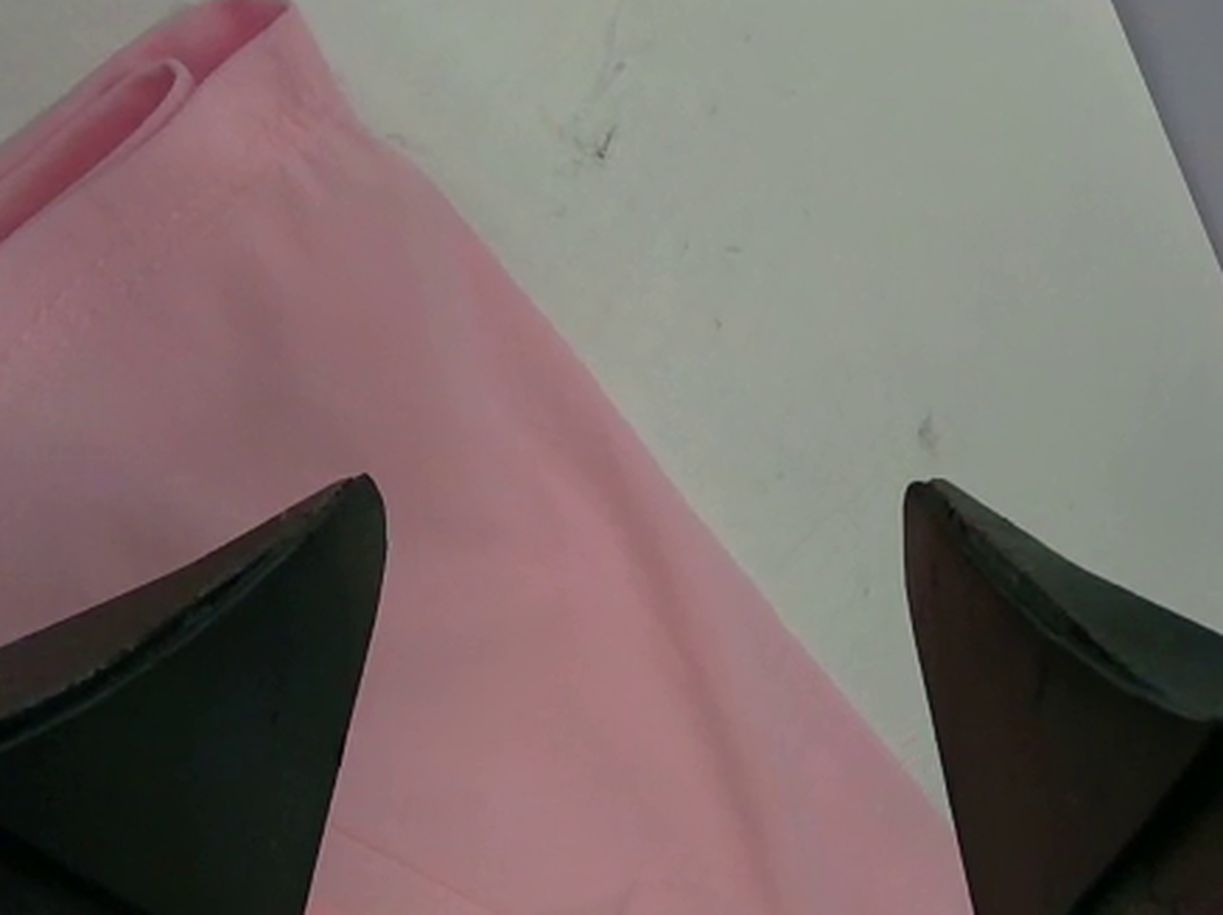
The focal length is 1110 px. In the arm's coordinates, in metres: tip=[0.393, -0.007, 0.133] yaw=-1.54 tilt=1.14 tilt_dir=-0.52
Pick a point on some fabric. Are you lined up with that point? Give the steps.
Fabric: pixel (194, 306)
Spot straight below the gripper: (247, 452)
Offset right in the picture ≈ -0.011 m
Offset up in the picture ≈ 0.029 m
Picture right, in the arm's axes = (cos(yaw), sin(yaw)) = (cos(-1.54), sin(-1.54)) = (0.031, -1.000)
Picture up, in the arm's axes = (-sin(yaw), cos(yaw)) = (1.000, 0.031)
Move = offset right × picture right + offset up × picture up = -0.011 × (0.031, -1.000) + 0.029 × (1.000, 0.031) = (0.029, 0.012) m
New position = tip + move = (0.393, -0.007) + (0.029, 0.012) = (0.422, 0.005) m
Distance to move = √(0.029² + 0.012²) = 0.031 m
Lined up (within 0.02 m)? 0.031 ≥ 0.02, so no
